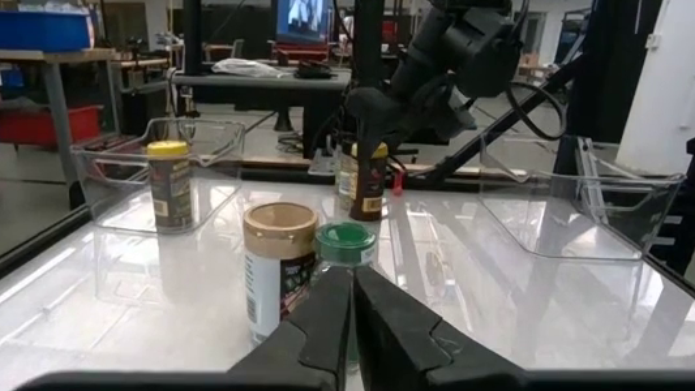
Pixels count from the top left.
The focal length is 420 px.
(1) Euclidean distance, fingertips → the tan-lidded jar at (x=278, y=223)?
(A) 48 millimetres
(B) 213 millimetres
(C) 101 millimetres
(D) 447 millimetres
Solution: B
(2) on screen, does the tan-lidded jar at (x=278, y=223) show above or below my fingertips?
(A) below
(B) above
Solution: B
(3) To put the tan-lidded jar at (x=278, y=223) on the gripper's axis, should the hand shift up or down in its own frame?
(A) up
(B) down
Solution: B
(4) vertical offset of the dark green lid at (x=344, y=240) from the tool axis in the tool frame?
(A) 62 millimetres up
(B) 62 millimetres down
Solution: B
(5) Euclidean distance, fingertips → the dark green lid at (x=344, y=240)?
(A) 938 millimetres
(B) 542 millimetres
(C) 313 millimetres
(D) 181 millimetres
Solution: D
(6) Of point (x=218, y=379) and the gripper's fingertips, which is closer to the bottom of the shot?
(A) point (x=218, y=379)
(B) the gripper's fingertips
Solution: A
